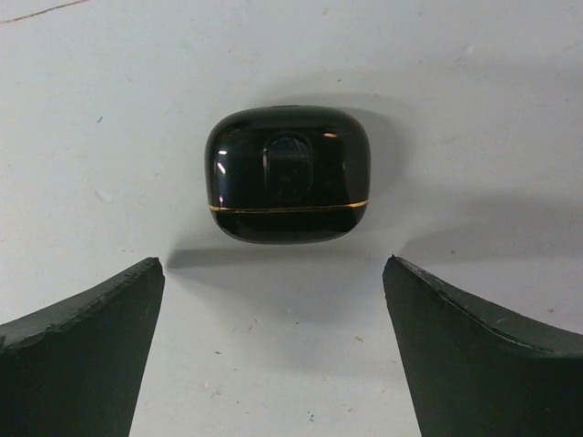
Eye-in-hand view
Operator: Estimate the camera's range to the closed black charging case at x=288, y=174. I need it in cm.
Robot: 11.6
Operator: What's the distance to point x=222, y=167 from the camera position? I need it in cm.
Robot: 11.6
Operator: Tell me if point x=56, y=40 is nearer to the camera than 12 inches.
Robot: yes
